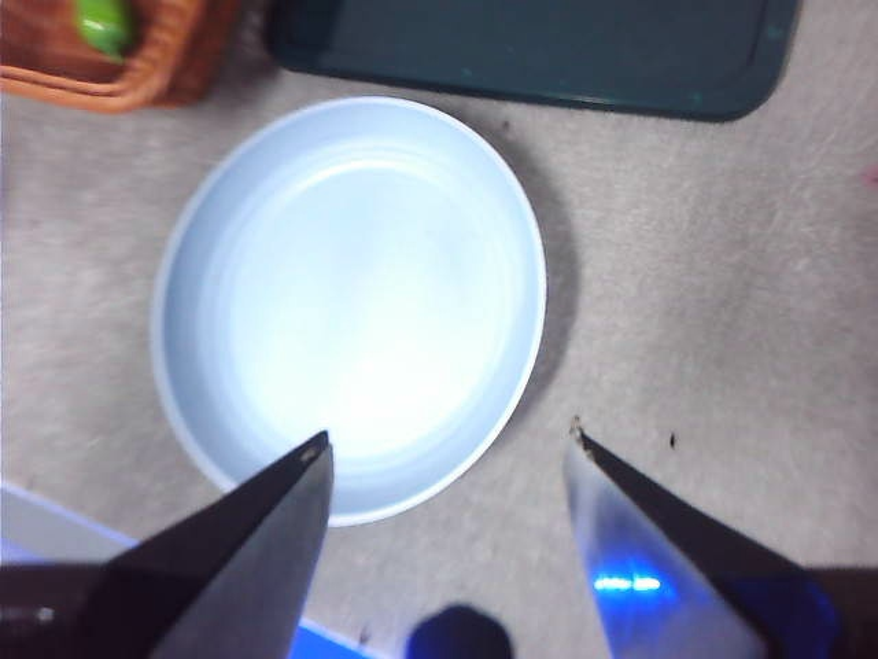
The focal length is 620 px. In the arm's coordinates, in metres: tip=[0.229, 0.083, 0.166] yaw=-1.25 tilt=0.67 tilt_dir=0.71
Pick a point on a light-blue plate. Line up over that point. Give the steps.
Light-blue plate: at (350, 294)
Going straight down, the gripper lands at: (552, 479)
Error right in the picture ≈ -0.099 m
Error up in the picture ≈ 0.090 m
Picture right, in the arm's axes = (cos(yaw), sin(yaw)) = (cos(-1.25), sin(-1.25)) = (0.315, -0.949)
Picture up, in the arm's axes = (-sin(yaw), cos(yaw)) = (0.949, 0.315)
Move = error right * picture right + error up * picture up = -0.099 * (0.315, -0.949) + 0.090 * (0.949, 0.315) = (0.054, 0.122) m
New position = tip + move = (0.229, 0.083) + (0.054, 0.122) = (0.283, 0.205) m
Distance to move = sqrt(0.054^2 + 0.122^2) = 0.133 m
Lined up before moving (within 0.02 m)? 0.133 >= 0.02, so no
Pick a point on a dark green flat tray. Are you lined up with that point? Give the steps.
Dark green flat tray: at (535, 56)
Going straight down, the gripper lands at: (552, 479)
Error right in the picture ≈ 0.000 m
Error up in the picture ≈ 0.198 m
Picture right, in the arm's axes = (cos(yaw), sin(yaw)) = (cos(-1.25), sin(-1.25)) = (0.315, -0.949)
Picture up, in the arm's axes = (-sin(yaw), cos(yaw)) = (0.949, 0.315)
Move = error right * picture right + error up * picture up = 0.000 * (0.315, -0.949) + 0.198 * (0.949, 0.315) = (0.188, 0.062) m
New position = tip + move = (0.229, 0.083) + (0.188, 0.062) = (0.417, 0.145) m
Distance to move = sqrt(0.188^2 + 0.062^2) = 0.198 m
Lined up (within 0.02 m)? 0.198 >= 0.02, so no
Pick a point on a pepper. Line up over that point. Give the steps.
Pepper: at (103, 22)
Going straight down, the gripper lands at: (552, 479)
Error right in the picture ≈ -0.237 m
Error up in the picture ≈ 0.247 m
Picture right, in the arm's axes = (cos(yaw), sin(yaw)) = (cos(-1.25), sin(-1.25)) = (0.315, -0.949)
Picture up, in the arm's axes = (-sin(yaw), cos(yaw)) = (0.949, 0.315)
Move = error right * picture right + error up * picture up = -0.237 * (0.315, -0.949) + 0.247 * (0.949, 0.315) = (0.160, 0.303) m
New position = tip + move = (0.229, 0.083) + (0.160, 0.303) = (0.389, 0.386) m
Distance to move = sqrt(0.160^2 + 0.303^2) = 0.343 m
Lined up before moving (within 0.02 m)? 0.343 >= 0.02, so no
